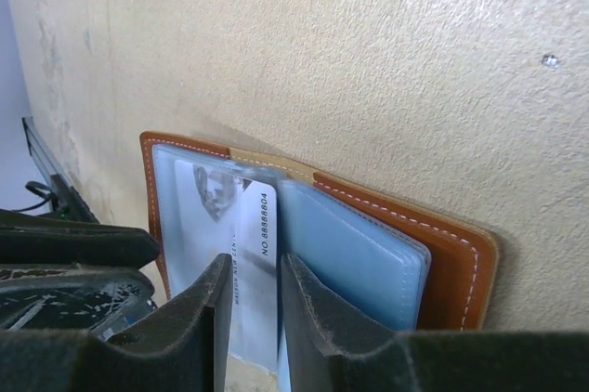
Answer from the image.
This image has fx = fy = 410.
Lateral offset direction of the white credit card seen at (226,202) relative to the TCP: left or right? Left.
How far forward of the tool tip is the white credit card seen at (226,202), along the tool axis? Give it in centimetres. 2.0 centimetres.
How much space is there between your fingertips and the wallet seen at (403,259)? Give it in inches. 2.6 inches.
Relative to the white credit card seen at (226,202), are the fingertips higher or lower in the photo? Lower.
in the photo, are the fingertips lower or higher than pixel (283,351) Higher.
